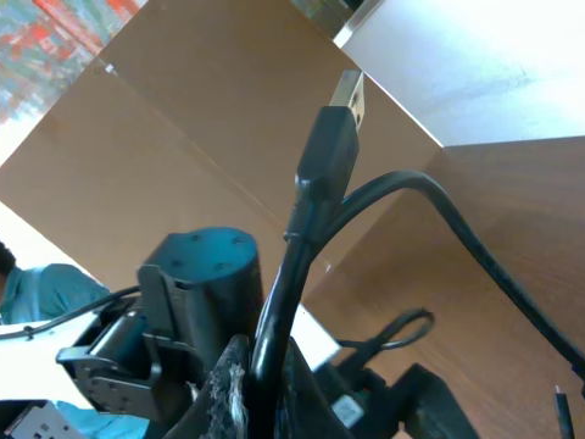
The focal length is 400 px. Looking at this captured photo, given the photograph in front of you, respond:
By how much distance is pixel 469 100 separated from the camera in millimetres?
767

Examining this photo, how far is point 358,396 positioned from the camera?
211mm

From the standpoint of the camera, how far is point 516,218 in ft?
2.027

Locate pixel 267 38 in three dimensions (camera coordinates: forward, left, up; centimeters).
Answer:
(93.3, 6.1, 43.0)

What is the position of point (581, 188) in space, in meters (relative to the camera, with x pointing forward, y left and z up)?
(0.558, -0.387, 0.042)

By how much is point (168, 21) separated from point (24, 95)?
1.862 m

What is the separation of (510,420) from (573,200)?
1.024 ft

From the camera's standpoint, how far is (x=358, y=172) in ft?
3.295

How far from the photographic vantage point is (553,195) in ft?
1.934

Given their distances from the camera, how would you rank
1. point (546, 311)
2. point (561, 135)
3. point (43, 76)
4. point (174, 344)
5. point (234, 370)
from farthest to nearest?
point (43, 76)
point (561, 135)
point (546, 311)
point (174, 344)
point (234, 370)

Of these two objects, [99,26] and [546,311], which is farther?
[99,26]

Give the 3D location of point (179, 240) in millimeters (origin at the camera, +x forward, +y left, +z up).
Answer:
(242, 70, -13)

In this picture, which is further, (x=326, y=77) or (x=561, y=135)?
(x=326, y=77)

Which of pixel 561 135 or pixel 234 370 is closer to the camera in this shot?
pixel 234 370

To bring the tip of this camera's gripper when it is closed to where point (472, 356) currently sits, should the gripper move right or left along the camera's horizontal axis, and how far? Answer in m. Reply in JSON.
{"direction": "right", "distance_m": 0.225}

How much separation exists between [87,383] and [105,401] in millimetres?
18

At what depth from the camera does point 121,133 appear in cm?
90.0

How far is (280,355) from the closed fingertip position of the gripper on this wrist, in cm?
1.9

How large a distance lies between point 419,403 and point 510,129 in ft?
2.278

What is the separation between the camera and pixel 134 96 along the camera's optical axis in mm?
895

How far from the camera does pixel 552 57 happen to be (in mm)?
552

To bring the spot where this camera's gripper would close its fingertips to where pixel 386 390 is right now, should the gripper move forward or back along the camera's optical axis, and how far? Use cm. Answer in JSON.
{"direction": "forward", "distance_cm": 11.7}

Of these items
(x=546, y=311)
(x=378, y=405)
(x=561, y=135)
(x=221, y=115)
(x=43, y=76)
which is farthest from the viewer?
(x=43, y=76)

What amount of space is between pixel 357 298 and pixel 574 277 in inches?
16.22

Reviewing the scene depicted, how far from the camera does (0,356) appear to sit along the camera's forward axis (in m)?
0.305

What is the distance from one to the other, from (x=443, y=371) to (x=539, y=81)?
43.8cm

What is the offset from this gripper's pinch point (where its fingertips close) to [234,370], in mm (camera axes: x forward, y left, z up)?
(-20, 4, 6)
